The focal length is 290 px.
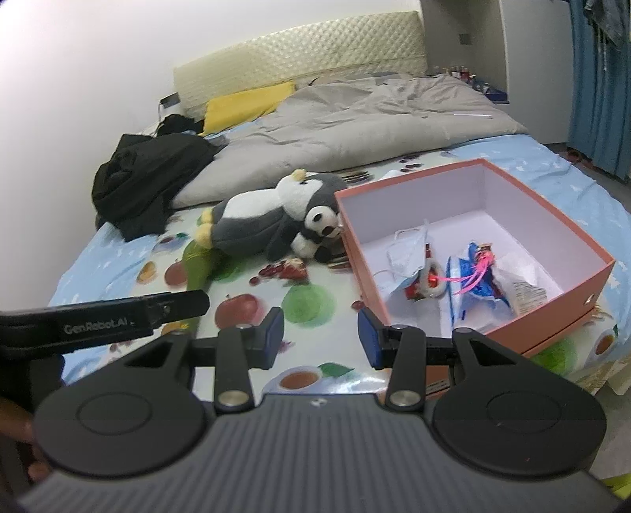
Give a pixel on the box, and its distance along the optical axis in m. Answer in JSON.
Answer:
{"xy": [552, 328], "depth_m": 0.253}

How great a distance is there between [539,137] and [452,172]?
1960 millimetres

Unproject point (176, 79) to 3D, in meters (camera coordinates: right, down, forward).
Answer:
(-1.064, -1.217, 1.730)

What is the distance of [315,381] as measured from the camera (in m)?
0.352

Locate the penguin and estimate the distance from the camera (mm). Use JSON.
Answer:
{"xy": [260, 221], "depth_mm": 544}

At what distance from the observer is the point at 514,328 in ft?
0.738

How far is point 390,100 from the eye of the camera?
3.353 feet

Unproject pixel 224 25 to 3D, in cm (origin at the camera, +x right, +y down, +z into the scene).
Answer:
(-68.1, -156.2, 158.2)

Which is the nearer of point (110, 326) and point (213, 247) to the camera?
point (110, 326)

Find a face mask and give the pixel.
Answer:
(406, 253)

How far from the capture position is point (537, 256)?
39.3 cm

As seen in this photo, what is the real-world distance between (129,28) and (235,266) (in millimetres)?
2331

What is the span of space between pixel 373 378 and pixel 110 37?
2.741 metres

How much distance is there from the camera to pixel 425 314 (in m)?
0.389

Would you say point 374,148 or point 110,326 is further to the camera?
point 374,148

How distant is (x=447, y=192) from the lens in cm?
52.1

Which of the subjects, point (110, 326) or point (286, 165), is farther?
point (286, 165)

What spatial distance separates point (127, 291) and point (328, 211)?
1.700 feet

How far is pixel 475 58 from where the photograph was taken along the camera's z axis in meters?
1.646

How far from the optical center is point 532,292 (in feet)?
0.983
